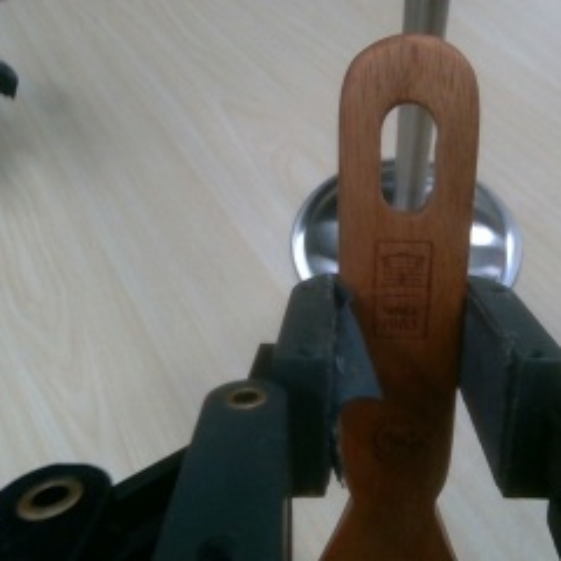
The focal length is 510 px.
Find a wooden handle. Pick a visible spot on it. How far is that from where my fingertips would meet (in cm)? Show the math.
Where the fingertips would meet: pixel (390, 309), depth ≈ 11.2 cm
Wooden handle: pixel (403, 246), depth ≈ 9.0 cm
Forward = object depth - fingertip depth = 9.0 - 11.2 = -2.2 cm
Right of the fingertips ≈ 0.1 cm
Down from the fingertips ≈ -1.2 cm
Total distance = √(forward² + right² + down²) = √((-2.2)² + 0.1² + (-1.2)²) = 2.5 cm
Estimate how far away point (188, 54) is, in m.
0.447
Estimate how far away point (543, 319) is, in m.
0.299
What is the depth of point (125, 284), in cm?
32.0
